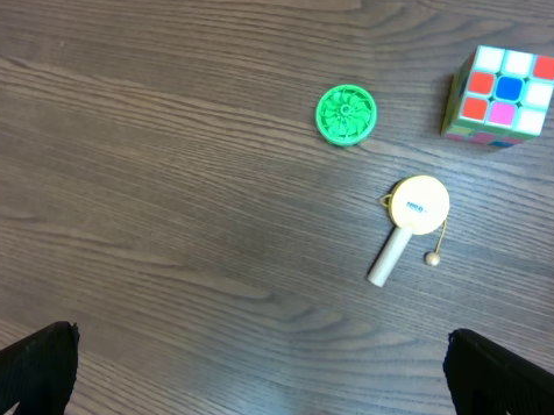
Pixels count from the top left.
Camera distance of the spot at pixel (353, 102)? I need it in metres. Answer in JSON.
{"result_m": 0.324}
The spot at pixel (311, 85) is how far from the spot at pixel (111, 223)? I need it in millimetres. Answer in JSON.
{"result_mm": 244}
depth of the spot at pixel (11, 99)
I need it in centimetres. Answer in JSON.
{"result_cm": 41.0}
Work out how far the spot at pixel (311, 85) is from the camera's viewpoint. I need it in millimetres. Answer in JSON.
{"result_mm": 354}
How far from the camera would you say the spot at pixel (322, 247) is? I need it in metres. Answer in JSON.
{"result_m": 0.348}
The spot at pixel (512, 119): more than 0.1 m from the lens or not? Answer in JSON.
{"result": true}
